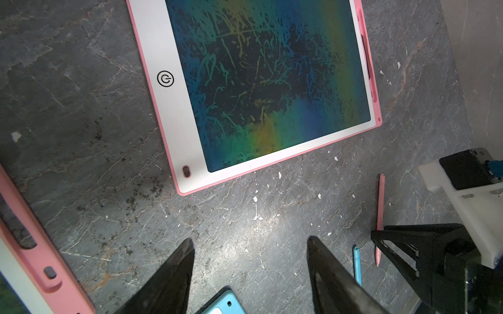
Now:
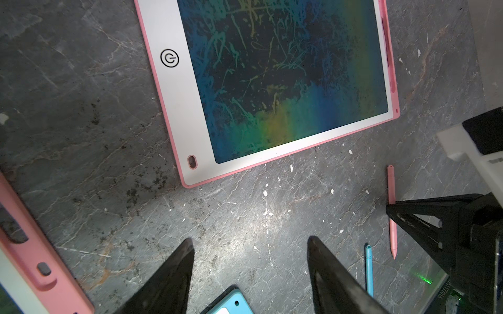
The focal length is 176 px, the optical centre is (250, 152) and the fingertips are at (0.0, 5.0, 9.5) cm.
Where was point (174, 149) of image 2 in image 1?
[170, 160]
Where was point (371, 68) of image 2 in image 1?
[353, 80]
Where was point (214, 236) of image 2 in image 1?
[207, 240]
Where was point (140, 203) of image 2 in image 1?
[138, 210]
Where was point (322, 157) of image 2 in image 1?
[309, 164]
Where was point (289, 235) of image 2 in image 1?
[279, 238]
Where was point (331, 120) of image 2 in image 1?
[316, 130]
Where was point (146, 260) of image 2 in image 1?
[144, 263]
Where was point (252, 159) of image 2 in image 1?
[242, 168]
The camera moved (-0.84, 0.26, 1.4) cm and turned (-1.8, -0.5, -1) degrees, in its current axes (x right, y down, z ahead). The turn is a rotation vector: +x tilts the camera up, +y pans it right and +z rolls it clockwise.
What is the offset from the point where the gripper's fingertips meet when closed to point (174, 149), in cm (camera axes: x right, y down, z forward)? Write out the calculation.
In image 1: (170, 160)
Lens distortion: small
Corrected for the turn = (170, 160) rotated by (1.8, 0.5, 1) degrees = (172, 153)
Disparity in y = 153 - 149 = 4 px, too small to triangulate
Estimated depth ≈ 13.6 cm
Right of the camera = (x - centre x) * depth / focal length = (174 - 250) * 13.6 / 176 = -5.9 cm
Down from the camera = (y - centre y) * depth / focal length = (149 - 152) * 13.6 / 176 = -0.2 cm
From the fingertips = (right, down, depth) - fingertips = (-5.9, -0.2, 13.6) - (0.0, 5.0, 9.5) = (-5.9, -5.2, 4.1) cm
Between the fingers? no
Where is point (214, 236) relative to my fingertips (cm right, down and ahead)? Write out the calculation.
In image 1: (207, 240)
Lens distortion: small
Corrected for the turn = (207, 240) rotated by (1.8, 0.5, 1) degrees = (208, 232)
Disparity in x = 208 - 214 = -6 px, too small to triangulate
Estimated depth ≈ 15.0 cm
Right of the camera ≈ -3.1 cm
Down from the camera ≈ 6.8 cm
From the fingertips = (right, down, depth) - fingertips = (-3.1, 6.8, 15.0) - (0.0, 5.0, 9.5) = (-3.1, 1.8, 5.5) cm
Between the fingers? no
